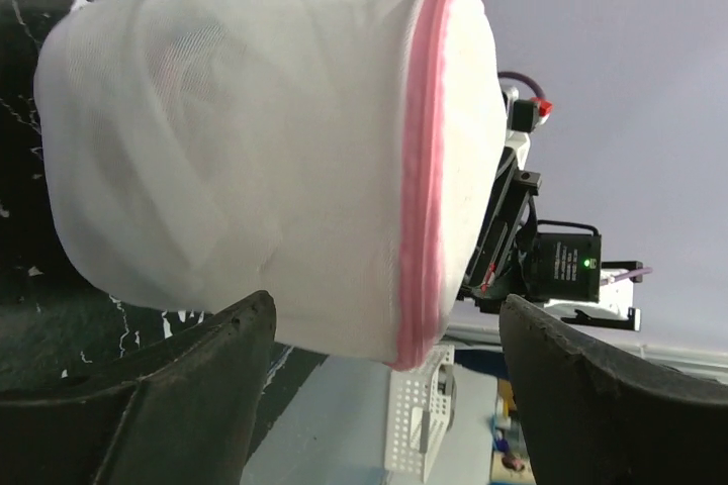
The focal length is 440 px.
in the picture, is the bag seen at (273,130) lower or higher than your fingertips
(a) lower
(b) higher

b

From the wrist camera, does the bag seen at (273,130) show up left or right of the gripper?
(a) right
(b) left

b

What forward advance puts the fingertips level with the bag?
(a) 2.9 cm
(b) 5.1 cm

a

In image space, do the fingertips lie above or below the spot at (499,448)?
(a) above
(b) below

a

